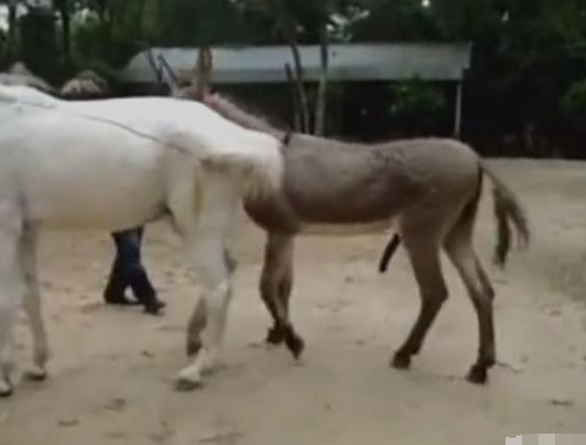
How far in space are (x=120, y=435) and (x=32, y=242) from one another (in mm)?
1240

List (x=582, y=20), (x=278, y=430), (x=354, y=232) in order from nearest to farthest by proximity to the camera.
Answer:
(x=278, y=430), (x=354, y=232), (x=582, y=20)

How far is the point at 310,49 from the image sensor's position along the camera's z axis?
30.2 meters

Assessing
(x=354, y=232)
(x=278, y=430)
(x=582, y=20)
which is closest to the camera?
(x=278, y=430)

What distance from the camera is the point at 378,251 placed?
10.8 metres

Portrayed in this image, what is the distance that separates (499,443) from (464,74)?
73.4 feet

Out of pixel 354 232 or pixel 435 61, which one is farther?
pixel 435 61

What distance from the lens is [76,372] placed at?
613cm

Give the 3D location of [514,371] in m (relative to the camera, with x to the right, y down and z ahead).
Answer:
(1.17, 0.78, 6.32)

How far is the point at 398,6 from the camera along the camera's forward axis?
2955 centimetres

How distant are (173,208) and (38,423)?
1.19 metres

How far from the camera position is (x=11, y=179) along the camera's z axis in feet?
18.2

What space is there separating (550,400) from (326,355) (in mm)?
1334

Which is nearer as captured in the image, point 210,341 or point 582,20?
point 210,341

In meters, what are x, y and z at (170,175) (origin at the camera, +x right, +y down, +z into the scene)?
(-0.58, -0.22, 5.66)

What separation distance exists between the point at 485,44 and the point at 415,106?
243 cm

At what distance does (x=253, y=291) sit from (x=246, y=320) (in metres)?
1.03

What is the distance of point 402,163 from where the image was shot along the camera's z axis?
6236 millimetres

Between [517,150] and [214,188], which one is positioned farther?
[517,150]

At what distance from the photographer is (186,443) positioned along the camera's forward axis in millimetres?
4901

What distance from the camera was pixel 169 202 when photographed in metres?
5.70

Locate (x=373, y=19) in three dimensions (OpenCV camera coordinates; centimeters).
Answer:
(204, -512, 3018)

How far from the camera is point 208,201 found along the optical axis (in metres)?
5.69
